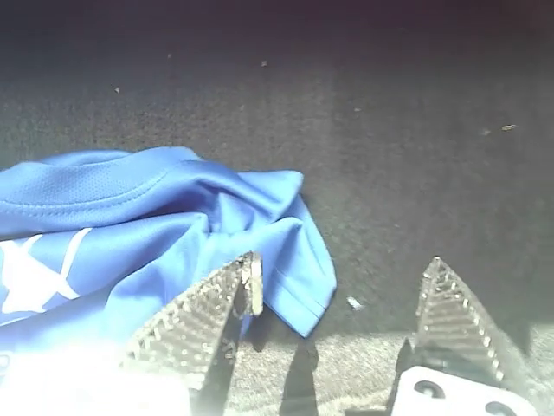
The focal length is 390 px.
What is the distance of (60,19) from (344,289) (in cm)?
24.3

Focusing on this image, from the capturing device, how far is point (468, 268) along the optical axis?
22.8 cm

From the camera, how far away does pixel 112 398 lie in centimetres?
7.3

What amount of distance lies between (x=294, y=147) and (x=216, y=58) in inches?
2.90

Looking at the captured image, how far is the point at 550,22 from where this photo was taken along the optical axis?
0.24 metres

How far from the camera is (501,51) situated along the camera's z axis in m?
0.24

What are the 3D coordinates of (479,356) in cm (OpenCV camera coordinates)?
(4.4, 3.3, 8.4)

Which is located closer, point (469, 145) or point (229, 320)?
point (229, 320)

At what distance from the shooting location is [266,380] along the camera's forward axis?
8.83 inches

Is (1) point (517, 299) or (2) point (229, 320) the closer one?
(2) point (229, 320)

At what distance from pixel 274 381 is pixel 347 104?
167mm

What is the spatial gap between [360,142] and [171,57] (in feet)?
0.42

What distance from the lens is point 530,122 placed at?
0.24 metres

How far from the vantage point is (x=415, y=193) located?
0.23 m

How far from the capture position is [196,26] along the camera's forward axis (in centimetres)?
24.6

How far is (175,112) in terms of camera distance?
9.45 inches

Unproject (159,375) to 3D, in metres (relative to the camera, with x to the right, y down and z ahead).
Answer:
(-0.023, 0.035, 0.081)

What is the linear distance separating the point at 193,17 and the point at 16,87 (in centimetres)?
11.8

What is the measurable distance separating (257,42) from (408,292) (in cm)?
17.5

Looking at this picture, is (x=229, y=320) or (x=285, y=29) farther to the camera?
(x=285, y=29)

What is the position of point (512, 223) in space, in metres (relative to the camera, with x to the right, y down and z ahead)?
(0.139, 0.012, 0.230)
